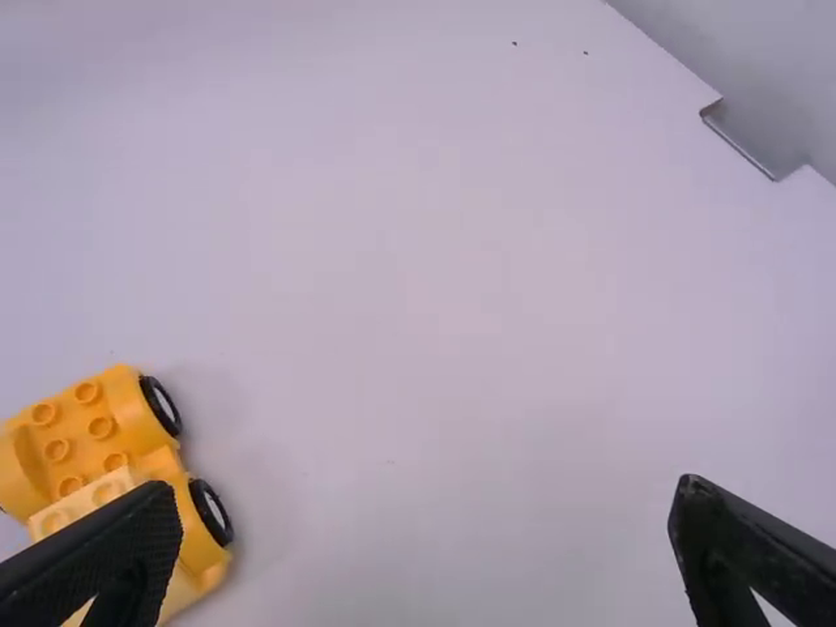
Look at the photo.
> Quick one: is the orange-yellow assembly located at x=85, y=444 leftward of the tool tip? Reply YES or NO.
YES
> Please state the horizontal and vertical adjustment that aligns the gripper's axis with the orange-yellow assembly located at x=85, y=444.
left: 121 mm, then down: 47 mm
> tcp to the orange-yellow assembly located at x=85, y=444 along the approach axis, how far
73 mm
